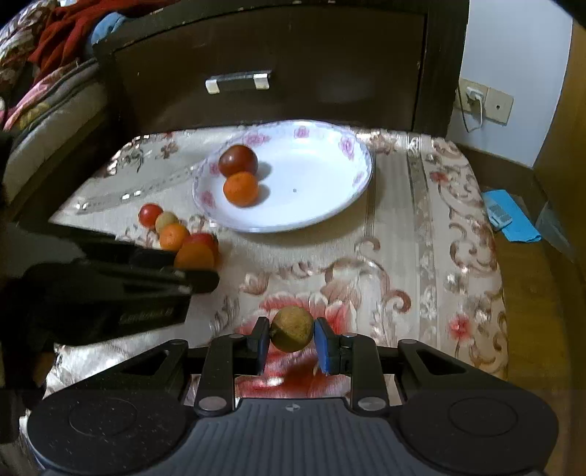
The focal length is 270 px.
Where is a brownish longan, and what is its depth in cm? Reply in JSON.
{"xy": [291, 328], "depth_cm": 13.0}
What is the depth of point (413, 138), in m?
0.292
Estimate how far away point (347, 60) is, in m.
0.246
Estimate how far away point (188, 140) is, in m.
0.362
